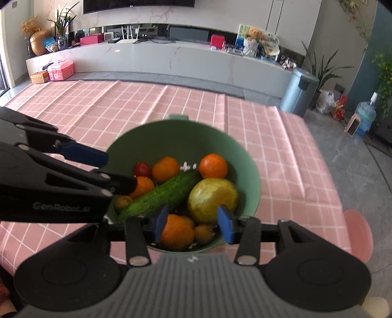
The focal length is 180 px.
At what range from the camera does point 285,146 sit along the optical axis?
1.302 ft

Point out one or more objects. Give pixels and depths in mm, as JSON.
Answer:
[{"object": "long grey counter", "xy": [172, 58], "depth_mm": 1461}, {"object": "cucumber", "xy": [163, 196], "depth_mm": 212}]

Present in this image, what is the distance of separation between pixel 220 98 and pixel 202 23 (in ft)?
4.754

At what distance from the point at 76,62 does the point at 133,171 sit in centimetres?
206.1

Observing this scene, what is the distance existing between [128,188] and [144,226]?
55 mm

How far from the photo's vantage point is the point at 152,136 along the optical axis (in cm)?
27.1

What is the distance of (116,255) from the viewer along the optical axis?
0.202 metres

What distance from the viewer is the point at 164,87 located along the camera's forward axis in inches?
20.32

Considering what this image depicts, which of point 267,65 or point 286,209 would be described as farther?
point 267,65

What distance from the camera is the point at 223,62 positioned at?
56.40 inches

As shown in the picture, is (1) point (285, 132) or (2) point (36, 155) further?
(1) point (285, 132)

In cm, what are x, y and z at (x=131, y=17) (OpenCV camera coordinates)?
(-64.5, -151.9, 134.4)

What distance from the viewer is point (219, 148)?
0.902 feet

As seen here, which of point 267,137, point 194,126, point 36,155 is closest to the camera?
point 36,155

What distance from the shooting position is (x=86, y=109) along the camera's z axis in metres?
0.399

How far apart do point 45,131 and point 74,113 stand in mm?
347

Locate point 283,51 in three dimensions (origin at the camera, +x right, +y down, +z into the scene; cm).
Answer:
(90.6, -115.3, 142.0)

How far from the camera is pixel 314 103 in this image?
1.574 m
